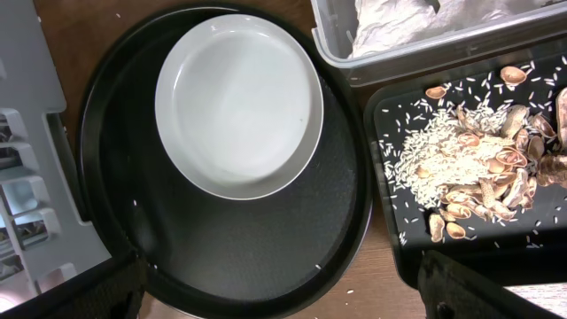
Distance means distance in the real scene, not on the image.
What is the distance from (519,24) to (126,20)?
0.398 metres

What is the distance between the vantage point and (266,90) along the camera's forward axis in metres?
0.304

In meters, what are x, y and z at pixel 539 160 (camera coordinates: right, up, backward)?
(0.226, -0.002, -0.248)

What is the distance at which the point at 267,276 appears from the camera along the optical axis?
0.341 meters

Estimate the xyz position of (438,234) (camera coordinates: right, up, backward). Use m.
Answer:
(0.154, -0.074, -0.281)

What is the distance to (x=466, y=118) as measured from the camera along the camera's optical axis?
0.258 meters

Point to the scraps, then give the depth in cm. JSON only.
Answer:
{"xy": [469, 168], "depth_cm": 26.1}

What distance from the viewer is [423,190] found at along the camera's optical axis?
0.915ft

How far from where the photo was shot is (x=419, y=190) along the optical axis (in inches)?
11.03

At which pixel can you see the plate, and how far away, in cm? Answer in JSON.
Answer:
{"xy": [238, 101], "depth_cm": 31.5}

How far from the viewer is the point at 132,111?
35.6 centimetres

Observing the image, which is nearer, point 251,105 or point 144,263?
point 251,105

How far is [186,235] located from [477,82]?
356 millimetres

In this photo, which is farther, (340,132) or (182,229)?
(182,229)

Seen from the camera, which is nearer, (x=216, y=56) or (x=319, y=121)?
(x=319, y=121)

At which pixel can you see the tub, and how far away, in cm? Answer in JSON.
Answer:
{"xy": [425, 49], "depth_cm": 24.7}

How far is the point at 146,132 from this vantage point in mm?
356

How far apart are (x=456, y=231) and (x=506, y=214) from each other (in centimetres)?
4.5

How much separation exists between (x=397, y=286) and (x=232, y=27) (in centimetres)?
32.3

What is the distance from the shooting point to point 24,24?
0.360 metres
